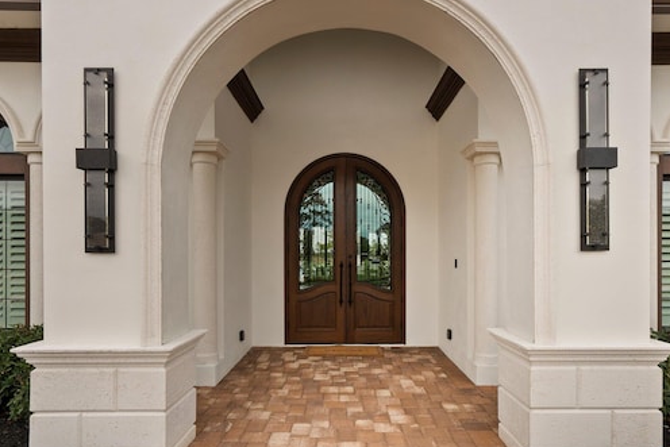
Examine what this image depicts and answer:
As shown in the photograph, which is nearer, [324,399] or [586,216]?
[586,216]

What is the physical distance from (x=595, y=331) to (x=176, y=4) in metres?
3.28

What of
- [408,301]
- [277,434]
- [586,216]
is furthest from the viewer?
[408,301]

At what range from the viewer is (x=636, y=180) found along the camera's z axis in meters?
2.64

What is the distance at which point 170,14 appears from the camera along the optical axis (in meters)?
2.77

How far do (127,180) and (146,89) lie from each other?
571 mm

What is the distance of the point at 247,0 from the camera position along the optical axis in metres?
2.77

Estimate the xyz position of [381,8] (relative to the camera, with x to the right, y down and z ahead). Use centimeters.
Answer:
(32, -143, 297)

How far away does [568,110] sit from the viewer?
8.82 ft

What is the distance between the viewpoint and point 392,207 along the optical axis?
603 cm

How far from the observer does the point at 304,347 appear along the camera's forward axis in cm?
579

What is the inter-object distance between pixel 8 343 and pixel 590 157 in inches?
168

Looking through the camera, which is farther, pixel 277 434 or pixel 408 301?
pixel 408 301

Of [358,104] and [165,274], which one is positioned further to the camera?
[358,104]

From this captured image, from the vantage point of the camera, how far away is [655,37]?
12.1 ft

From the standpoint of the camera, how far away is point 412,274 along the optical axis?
19.4ft

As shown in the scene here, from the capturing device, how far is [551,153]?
8.69 feet

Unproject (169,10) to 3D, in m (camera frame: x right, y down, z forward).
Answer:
(-1.02, -1.31, 2.77)

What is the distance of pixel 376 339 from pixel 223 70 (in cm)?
409

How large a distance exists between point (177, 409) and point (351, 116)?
14.5ft

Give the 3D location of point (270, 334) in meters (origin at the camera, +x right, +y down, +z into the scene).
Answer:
(-0.88, 1.53, 5.94)

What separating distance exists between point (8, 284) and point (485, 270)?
477 centimetres

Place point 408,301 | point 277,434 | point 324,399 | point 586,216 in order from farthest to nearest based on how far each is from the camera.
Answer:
point 408,301 → point 324,399 → point 277,434 → point 586,216
